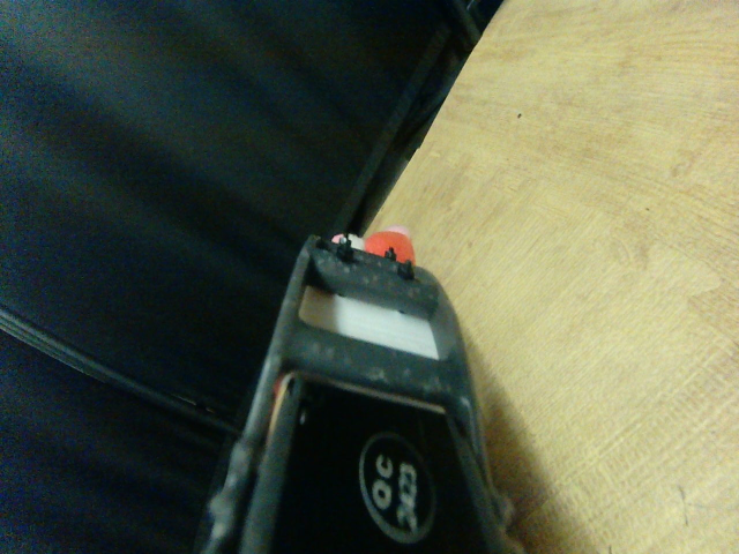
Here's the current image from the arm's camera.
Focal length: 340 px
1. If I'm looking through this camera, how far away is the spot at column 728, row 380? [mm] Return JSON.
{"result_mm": 133}
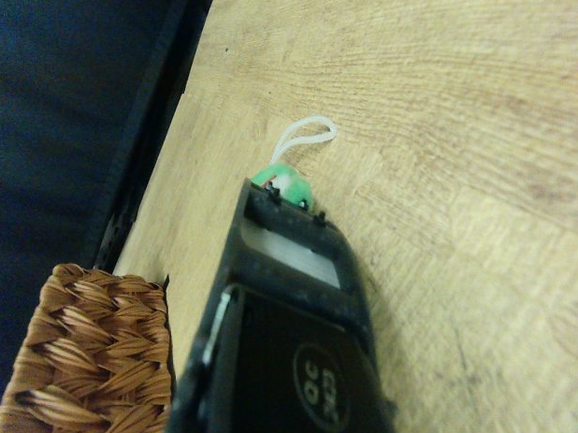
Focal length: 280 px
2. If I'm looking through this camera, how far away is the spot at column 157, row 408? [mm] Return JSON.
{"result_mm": 152}
